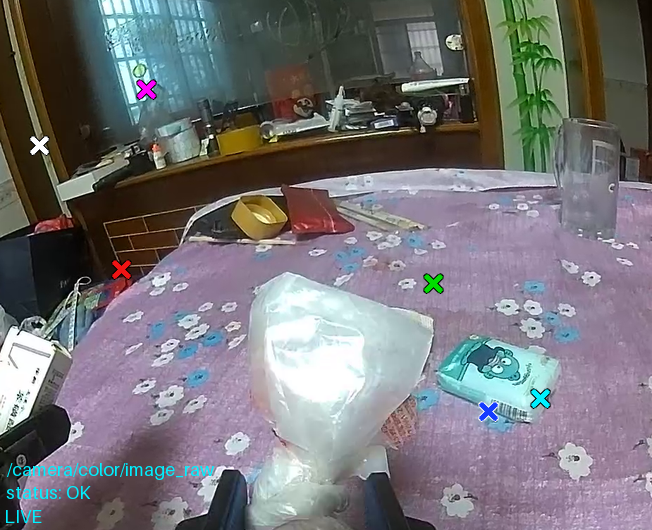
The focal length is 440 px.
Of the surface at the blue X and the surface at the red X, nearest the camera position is the surface at the blue X.
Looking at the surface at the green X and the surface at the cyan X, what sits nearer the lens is the surface at the cyan X.
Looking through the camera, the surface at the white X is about 52.4 inches away.
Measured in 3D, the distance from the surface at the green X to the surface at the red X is 45.5 inches.
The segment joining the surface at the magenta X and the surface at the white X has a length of 20.7 inches.
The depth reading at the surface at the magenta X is 47.2 inches.
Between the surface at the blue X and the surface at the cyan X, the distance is 1.4 inches.
